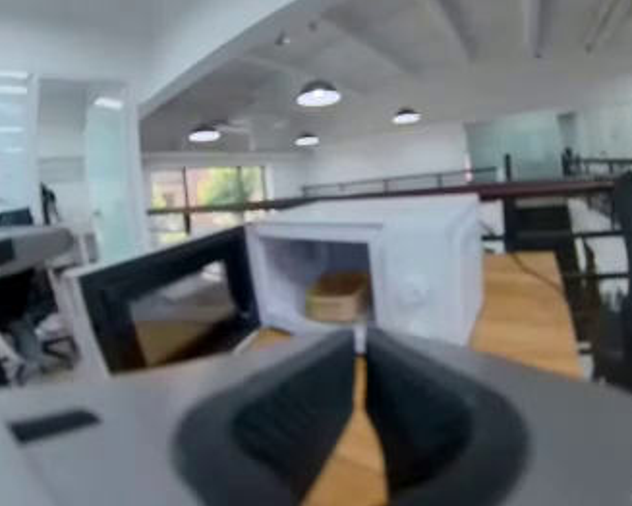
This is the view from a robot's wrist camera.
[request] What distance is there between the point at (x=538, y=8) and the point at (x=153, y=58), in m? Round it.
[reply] 5.0 m
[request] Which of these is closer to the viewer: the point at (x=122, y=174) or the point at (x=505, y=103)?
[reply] The point at (x=122, y=174)
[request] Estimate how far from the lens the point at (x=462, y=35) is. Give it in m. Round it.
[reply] 3.6 m
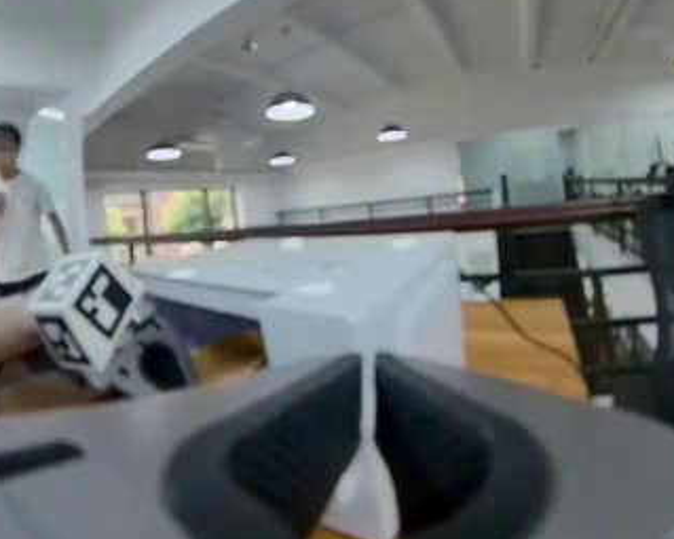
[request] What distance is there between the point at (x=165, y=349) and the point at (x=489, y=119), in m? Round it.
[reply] 5.8 m
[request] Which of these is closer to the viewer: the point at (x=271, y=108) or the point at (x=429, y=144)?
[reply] The point at (x=271, y=108)
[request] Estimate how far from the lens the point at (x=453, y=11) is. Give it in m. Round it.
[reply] 3.0 m
